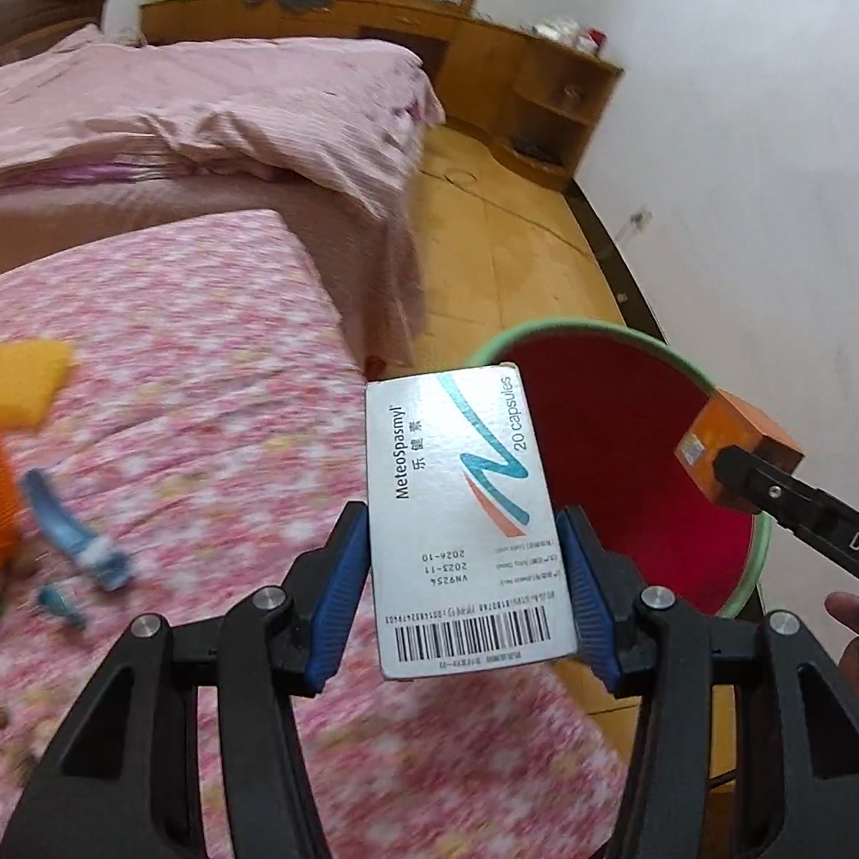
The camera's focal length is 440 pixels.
Is the pink flowered bed located at (188, 371) nearer to the camera than the pink quilt located at (188, 119), or the other way round? Tell me briefly. It looks like the pink flowered bed is nearer.
Would the white medicine box located at (461, 515) make it through a 2 cm-wide passage? No
